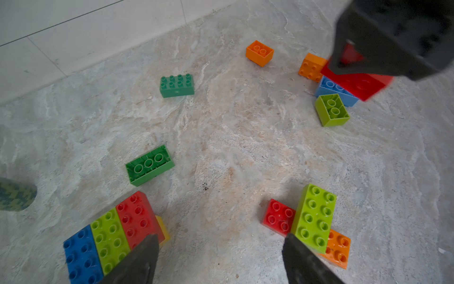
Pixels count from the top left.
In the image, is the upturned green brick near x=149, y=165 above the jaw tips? yes
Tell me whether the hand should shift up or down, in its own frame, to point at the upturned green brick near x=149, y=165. down
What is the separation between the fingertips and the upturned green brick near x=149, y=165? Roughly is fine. 18 cm
